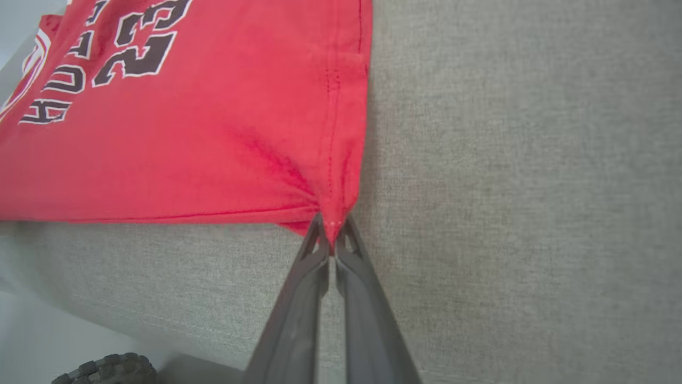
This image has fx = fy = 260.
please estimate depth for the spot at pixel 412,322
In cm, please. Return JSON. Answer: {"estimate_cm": 10.6}
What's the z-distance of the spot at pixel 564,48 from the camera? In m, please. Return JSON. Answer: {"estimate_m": 0.110}
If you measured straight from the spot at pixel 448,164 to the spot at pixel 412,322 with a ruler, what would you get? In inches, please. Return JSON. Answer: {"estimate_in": 2.6}
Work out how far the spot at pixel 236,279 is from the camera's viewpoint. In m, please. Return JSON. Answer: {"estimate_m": 0.135}
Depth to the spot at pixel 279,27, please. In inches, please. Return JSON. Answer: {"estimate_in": 5.9}
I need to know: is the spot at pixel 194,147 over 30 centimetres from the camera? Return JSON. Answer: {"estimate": false}
